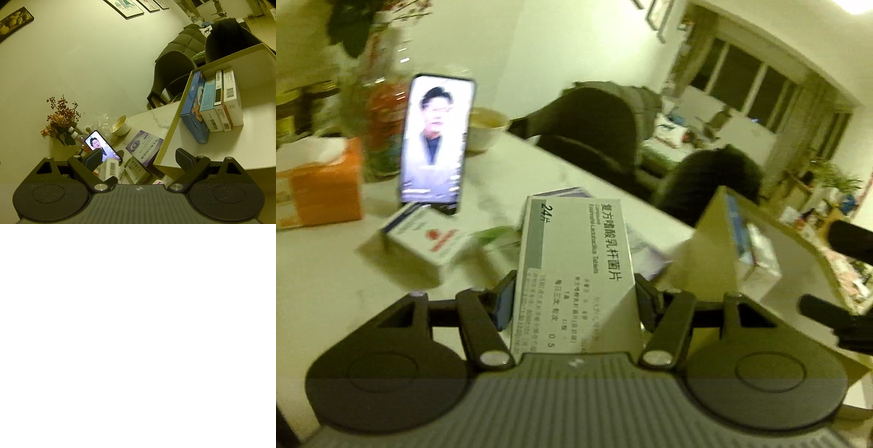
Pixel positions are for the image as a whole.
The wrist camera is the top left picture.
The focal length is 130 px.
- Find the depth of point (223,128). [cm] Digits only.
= 25.4
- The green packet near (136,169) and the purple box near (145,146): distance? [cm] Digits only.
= 7.4
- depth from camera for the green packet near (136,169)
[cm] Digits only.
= 34.3
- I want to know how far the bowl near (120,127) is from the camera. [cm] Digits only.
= 59.9
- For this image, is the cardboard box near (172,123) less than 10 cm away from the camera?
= No
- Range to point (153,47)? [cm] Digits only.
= 136.8
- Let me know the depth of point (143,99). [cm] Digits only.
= 112.3
